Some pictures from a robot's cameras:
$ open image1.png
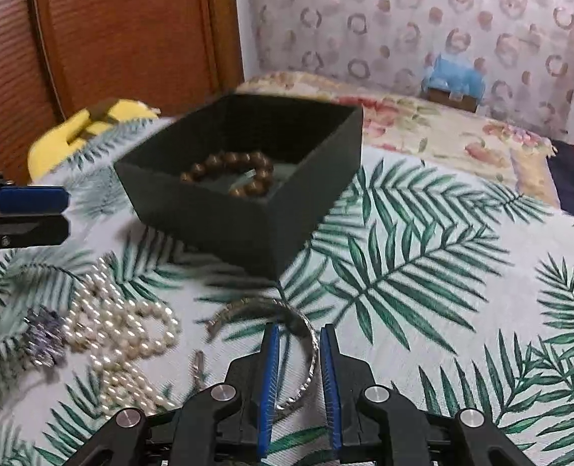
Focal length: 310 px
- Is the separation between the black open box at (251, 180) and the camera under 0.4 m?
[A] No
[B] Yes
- B
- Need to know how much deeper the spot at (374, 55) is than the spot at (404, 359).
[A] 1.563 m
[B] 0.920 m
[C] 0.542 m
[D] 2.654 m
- A
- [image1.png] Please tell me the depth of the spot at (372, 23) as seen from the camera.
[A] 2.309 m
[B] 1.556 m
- B
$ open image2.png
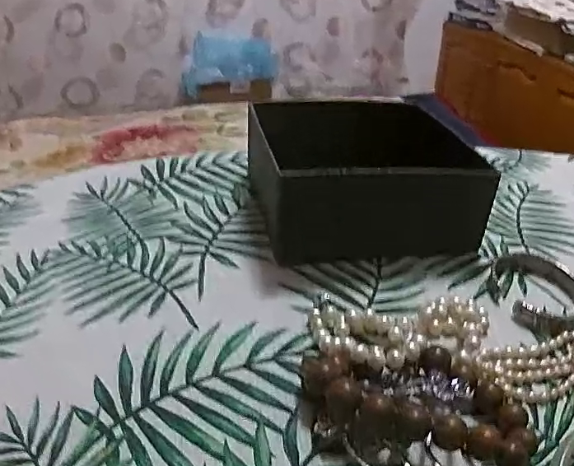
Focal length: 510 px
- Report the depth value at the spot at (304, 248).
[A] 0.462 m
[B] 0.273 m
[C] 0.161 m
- B
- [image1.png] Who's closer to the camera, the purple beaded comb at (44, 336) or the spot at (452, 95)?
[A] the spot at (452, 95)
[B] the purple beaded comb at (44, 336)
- B
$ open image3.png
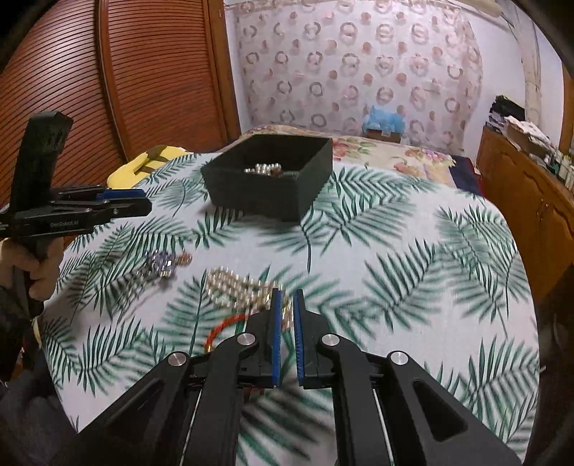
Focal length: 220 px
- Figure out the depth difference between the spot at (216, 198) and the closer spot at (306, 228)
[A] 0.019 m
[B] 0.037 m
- B
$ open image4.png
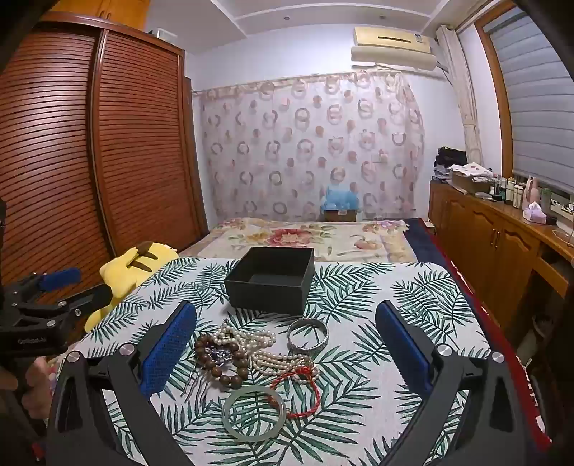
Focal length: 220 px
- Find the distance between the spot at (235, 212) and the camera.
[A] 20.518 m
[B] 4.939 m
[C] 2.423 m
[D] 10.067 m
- C
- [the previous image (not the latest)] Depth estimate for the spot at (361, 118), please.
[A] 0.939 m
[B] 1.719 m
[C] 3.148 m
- B
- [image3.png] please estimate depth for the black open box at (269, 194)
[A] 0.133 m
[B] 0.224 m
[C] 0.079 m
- B
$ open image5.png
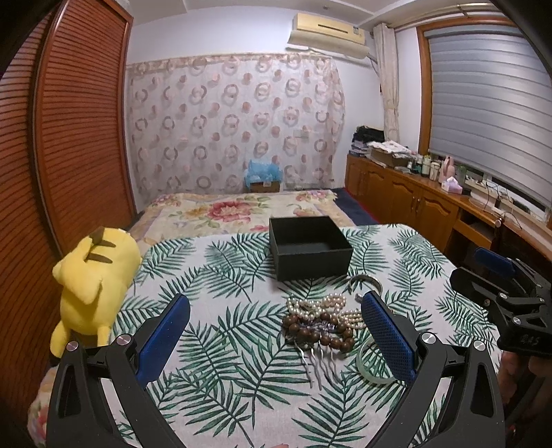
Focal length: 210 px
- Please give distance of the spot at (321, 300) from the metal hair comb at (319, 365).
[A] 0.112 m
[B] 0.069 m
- A
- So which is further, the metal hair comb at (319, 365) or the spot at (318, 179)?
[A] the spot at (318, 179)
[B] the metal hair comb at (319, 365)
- A
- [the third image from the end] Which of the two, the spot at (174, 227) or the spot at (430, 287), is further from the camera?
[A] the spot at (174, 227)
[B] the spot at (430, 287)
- A
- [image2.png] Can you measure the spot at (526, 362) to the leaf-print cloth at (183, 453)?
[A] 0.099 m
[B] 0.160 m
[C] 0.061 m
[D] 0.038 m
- B
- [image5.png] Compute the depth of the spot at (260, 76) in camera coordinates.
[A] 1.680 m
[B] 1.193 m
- A
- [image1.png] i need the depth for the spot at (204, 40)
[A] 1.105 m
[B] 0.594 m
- A
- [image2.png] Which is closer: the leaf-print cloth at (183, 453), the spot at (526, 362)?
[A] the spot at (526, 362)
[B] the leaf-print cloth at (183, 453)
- B
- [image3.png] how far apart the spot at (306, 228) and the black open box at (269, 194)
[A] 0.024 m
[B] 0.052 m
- B
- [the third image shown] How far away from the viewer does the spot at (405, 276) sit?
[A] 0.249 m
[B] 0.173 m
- B
